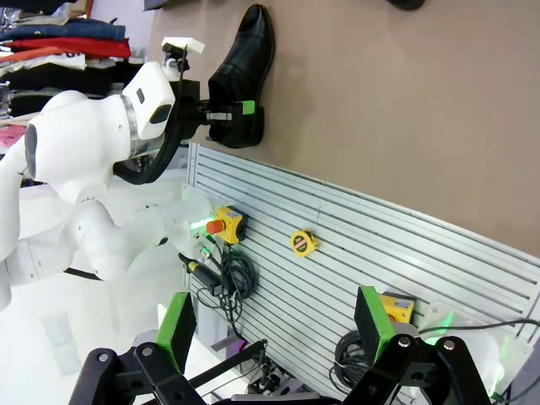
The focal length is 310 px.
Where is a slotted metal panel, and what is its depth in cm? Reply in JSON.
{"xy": [354, 237], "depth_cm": 61.7}
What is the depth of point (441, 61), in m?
0.321
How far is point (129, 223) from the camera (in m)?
0.745
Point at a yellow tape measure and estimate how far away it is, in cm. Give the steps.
Position in the image: (303, 243)
Endpoints: (295, 233), (311, 252)
Apparent span = sqrt((311 - 295)^2 + (252 - 233)^2) = 25 px
True span: about 5.8 cm
Depth = focal length * true span / apparent span = 310 * 5.8 / 25 = 71.9 cm
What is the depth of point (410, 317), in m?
0.540
